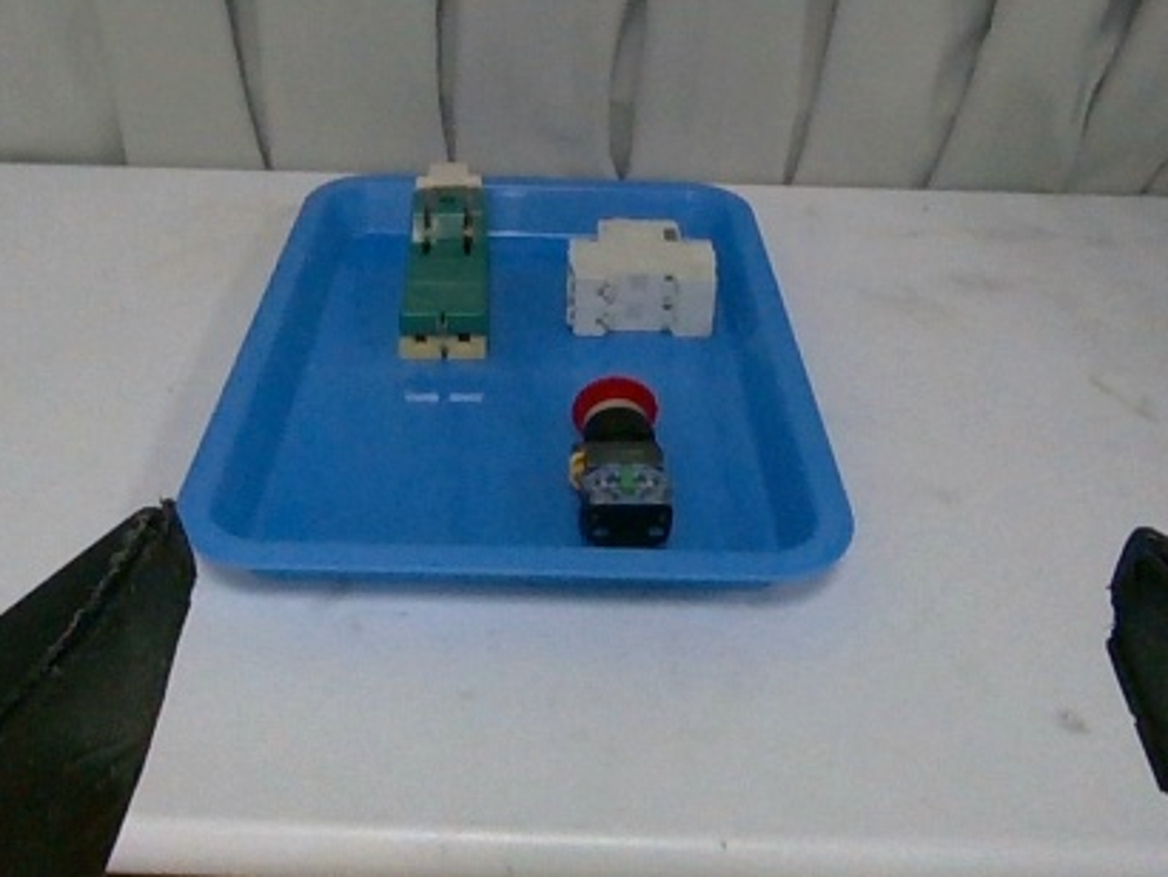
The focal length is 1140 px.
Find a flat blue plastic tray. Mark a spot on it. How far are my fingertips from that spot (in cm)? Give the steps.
Where the fingertips would meet: pixel (628, 518), depth ≈ 10.2 cm
Flat blue plastic tray: pixel (334, 465), depth ≈ 51.5 cm
Forward = object depth - fingertip depth = 51.5 - 10.2 = 41.3 cm
Right of the fingertips ≈ -9.7 cm
Down from the fingertips ≈ 6.3 cm
Straight-line distance = √(forward² + right² + down²) = √(41.3² + (-9.7)² + 6.3²) = 42.9 cm
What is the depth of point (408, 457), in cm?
51.9
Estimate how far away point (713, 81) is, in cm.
71.2
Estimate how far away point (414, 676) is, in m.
0.416
